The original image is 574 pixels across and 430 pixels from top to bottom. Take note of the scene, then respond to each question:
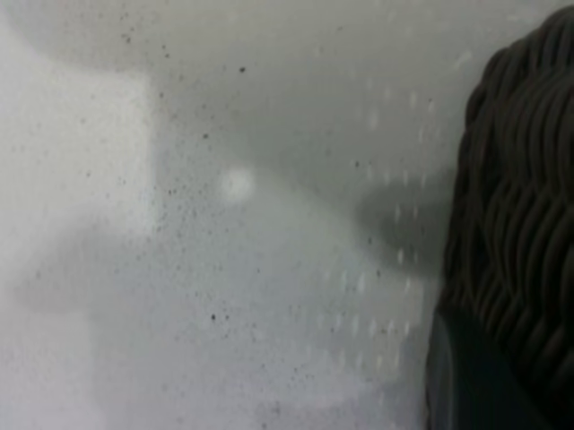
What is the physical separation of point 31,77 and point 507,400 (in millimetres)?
116

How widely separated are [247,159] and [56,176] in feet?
0.149

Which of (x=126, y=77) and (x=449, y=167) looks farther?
(x=449, y=167)

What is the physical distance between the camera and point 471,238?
0.140m

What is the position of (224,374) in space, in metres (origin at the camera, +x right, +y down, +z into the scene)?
(-0.019, 0.043, 0.153)

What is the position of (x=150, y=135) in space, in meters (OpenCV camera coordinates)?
(-0.034, -0.021, 0.133)

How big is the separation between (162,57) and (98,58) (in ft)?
0.047

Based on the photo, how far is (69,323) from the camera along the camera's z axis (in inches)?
5.44

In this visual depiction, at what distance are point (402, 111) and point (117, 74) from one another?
7.3 centimetres

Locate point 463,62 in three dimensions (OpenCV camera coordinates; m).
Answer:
(0.046, -0.043, 0.148)

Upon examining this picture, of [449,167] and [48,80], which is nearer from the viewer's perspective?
[48,80]

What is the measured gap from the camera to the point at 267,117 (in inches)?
5.49

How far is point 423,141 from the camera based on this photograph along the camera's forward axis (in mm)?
150

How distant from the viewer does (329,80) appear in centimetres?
14.2

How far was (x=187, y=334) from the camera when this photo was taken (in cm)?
14.7

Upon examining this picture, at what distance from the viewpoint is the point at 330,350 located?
0.158 meters

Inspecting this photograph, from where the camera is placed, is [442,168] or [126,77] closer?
[126,77]

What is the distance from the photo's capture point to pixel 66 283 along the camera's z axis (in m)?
0.136

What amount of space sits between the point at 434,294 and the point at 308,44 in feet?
0.260

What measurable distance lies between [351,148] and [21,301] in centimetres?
9.1

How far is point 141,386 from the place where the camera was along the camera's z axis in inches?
5.78
